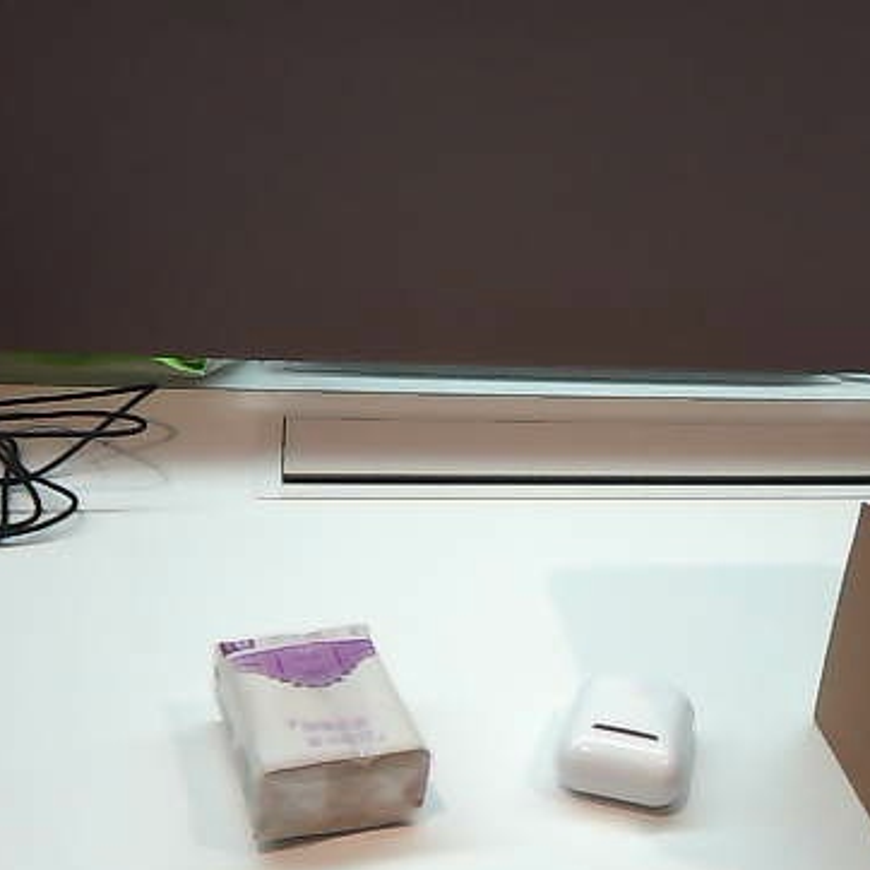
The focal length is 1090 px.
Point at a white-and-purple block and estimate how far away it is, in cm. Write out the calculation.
Location: (318, 729)
Opposite edges: (232, 747), (409, 716)
Size in the image = √((409 - 232)² + (747 - 716)²) = 180 px
Actual size ≈ 5.5 cm
Distance = focal length · actual size / size in the image = 1090 · 5.5 / 180 = 33.3 cm
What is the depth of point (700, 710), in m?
0.41
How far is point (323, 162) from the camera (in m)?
0.62
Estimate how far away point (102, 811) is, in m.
0.33
